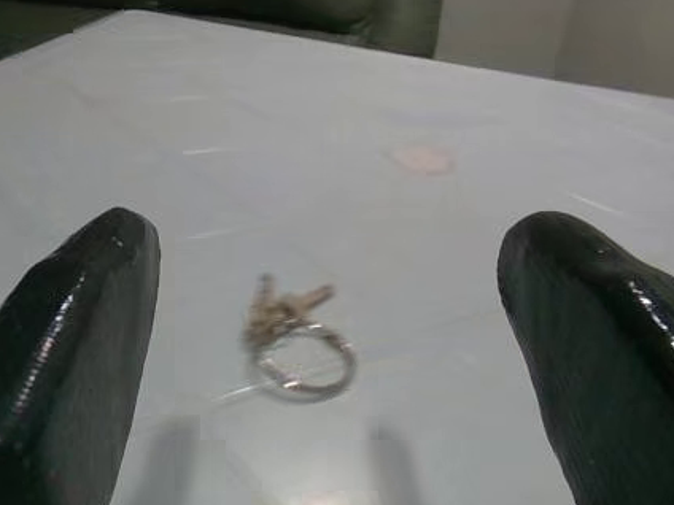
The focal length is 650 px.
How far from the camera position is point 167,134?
0.460m

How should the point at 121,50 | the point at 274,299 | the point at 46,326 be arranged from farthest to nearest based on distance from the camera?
the point at 121,50 > the point at 274,299 > the point at 46,326

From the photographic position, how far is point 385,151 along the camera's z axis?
1.616 feet

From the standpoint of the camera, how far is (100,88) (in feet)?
1.749

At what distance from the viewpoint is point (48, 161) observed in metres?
0.390

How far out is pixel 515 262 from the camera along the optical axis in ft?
0.339

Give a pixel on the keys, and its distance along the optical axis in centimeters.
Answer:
(296, 339), 27.5 centimeters

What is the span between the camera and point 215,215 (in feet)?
1.191

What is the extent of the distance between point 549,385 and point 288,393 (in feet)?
0.548

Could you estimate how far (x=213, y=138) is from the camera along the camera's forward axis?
18.25 inches

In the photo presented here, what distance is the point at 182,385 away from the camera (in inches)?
9.53

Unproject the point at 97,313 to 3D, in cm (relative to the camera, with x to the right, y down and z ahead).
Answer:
(-2.6, 0.7, 6.9)

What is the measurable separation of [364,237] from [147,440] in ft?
0.603

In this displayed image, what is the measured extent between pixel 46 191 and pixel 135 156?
7.5 cm

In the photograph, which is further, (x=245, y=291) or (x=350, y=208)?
(x=350, y=208)

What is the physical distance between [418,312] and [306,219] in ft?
0.323

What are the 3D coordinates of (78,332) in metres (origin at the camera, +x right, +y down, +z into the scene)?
(-0.027, 0.008, 0.065)

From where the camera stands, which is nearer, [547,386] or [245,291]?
[547,386]
